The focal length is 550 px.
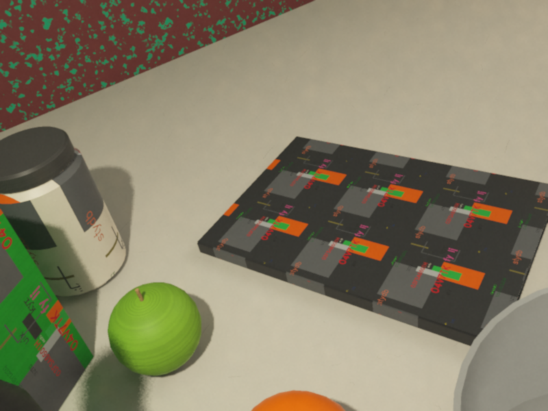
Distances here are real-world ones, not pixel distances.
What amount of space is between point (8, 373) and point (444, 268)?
0.296 meters

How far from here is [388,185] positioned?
0.483 m

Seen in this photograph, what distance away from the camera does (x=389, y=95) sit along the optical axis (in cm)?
62.4

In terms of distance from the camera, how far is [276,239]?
455 millimetres

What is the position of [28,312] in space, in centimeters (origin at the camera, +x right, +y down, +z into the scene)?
(-15.3, 6.7, 34.5)

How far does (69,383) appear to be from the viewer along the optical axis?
1.265 ft

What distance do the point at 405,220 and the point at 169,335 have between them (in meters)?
0.208

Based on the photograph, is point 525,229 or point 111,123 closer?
point 525,229

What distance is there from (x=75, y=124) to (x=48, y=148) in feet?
1.048

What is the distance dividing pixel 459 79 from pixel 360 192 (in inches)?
9.25

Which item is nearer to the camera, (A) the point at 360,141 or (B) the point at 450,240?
(B) the point at 450,240

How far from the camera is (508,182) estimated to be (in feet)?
1.506

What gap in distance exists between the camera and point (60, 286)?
0.448 meters

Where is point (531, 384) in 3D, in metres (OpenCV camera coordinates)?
(0.146, 0.101, 0.313)

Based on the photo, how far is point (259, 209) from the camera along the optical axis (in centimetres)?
48.9

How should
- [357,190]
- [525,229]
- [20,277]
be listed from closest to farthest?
[20,277] < [525,229] < [357,190]

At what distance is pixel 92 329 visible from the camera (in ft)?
1.411
